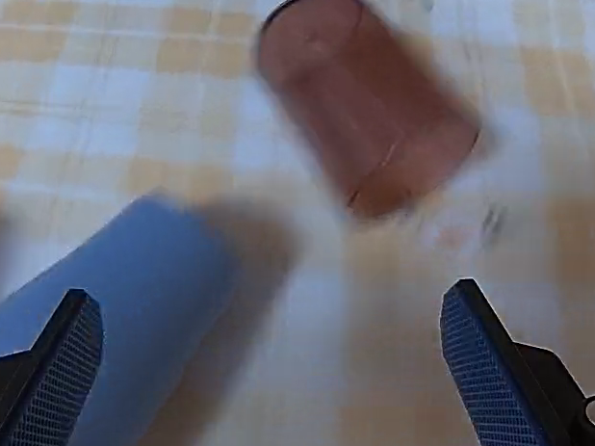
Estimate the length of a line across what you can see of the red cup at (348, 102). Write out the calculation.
Real size ≈ 5.9 cm
Edge pixels: (303, 134), (416, 57)
Size in pixels = √((416 − 303)² + (134 − 57)²) = 137 px
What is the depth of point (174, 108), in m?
0.296
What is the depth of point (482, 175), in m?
0.282
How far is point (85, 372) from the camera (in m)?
0.105
